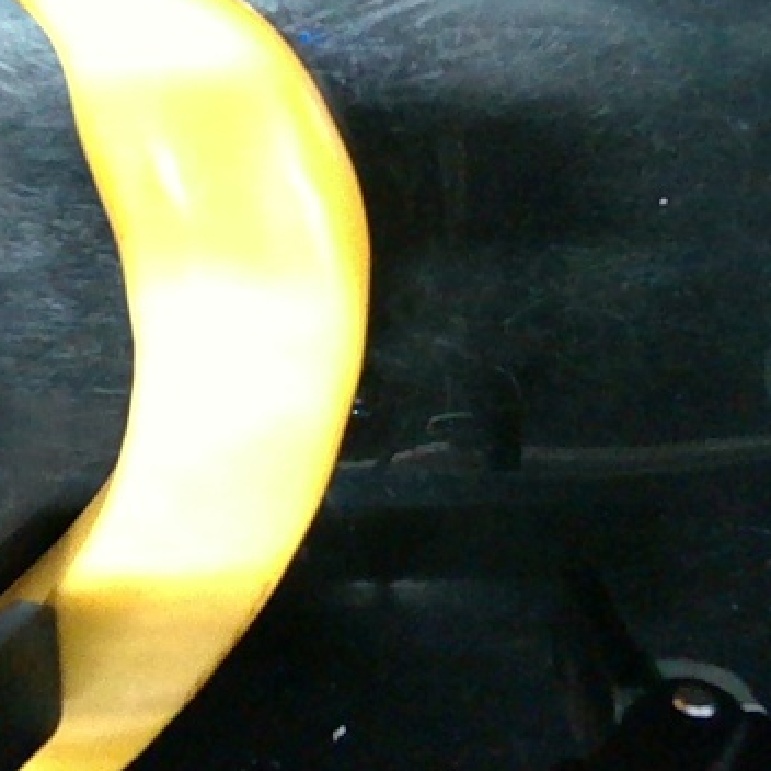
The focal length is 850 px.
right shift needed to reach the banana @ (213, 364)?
No.
